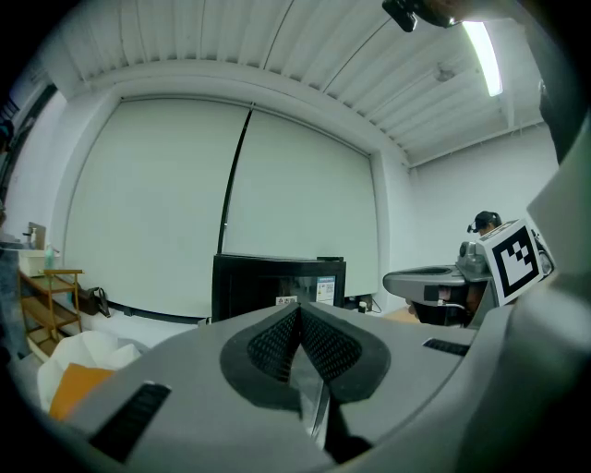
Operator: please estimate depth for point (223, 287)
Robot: around 11.3 inches
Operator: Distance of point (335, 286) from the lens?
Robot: around 15.9 inches
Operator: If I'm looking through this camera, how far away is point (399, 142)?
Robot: around 71.0 inches
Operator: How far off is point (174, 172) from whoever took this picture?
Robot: around 33.5 inches
